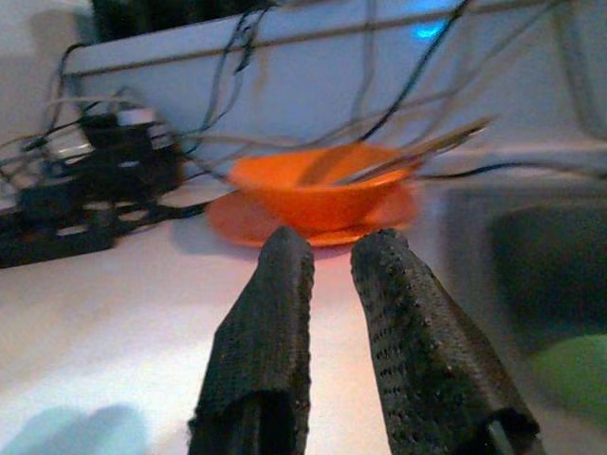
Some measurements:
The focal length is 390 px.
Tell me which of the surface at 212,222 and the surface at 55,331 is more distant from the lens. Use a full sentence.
From the camera's viewpoint, the farther of the surface at 212,222 and the surface at 55,331 is the surface at 212,222.
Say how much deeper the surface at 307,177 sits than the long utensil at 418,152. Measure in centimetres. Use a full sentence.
Seen from the camera, the surface at 307,177 lies further off than the long utensil at 418,152 by about 8 centimeters.
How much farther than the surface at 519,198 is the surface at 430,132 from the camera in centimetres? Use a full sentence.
The difference in camera distance, the surface at 430,132 minus the surface at 519,198, is 9 centimeters.
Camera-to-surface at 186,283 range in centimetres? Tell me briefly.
The depth of the surface at 186,283 is 30 centimeters.
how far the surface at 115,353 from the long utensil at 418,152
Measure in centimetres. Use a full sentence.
The distance from the surface at 115,353 to the long utensil at 418,152 is 30 centimeters.
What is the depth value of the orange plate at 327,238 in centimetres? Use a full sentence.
Seen from the camera, the orange plate at 327,238 lies at a depth of 33 centimeters.
